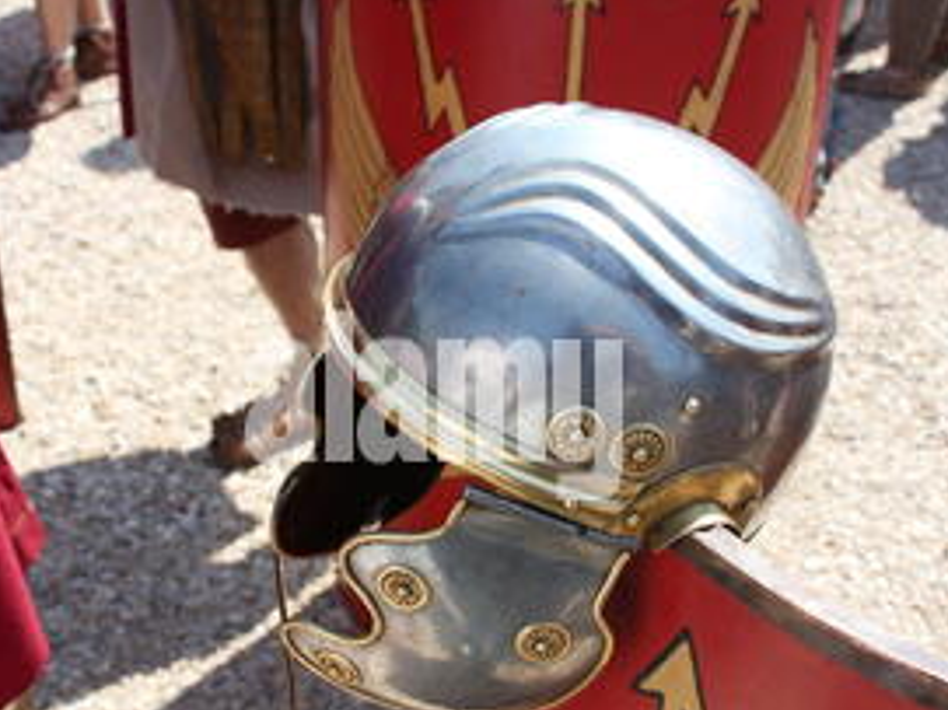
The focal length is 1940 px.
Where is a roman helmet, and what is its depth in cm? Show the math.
Pixel: (547, 400)
Edge pixels: (358, 694), (708, 148)
Span in the image = √((708 - 358)² + (694 - 148)²) = 649 px
Real span ≈ 32.8 cm
Depth = focal length · real span / span in the image = 1940 · 32.8 / 649 = 98.0 cm
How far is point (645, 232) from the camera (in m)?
0.959
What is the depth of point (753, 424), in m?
0.984
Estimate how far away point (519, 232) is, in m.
0.969
